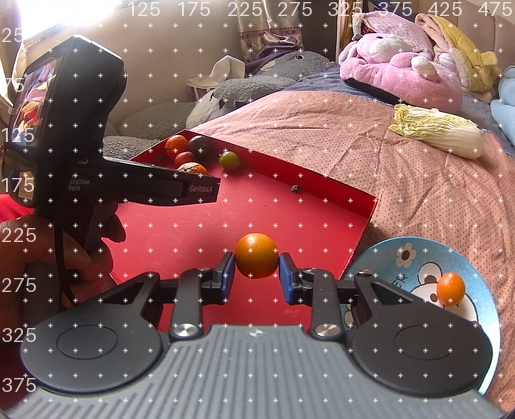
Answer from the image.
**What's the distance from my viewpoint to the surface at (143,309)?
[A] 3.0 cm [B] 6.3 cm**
B

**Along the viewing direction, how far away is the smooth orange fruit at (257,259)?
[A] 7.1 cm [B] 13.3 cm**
B

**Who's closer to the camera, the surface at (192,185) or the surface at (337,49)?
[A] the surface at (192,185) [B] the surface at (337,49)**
A

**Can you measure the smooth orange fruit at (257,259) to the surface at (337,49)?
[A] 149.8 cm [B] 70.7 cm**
A

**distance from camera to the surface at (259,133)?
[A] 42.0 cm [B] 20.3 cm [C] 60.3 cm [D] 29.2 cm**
A

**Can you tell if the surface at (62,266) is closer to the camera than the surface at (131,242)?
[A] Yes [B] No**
A

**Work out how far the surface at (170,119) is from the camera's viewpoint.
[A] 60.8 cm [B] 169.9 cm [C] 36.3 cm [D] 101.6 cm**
D

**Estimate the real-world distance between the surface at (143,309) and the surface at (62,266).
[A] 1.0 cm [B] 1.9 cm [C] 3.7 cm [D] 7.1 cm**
D

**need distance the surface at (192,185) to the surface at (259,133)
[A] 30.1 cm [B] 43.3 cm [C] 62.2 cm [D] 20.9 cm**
A

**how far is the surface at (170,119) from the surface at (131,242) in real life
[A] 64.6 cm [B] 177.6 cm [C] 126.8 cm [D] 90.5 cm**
D

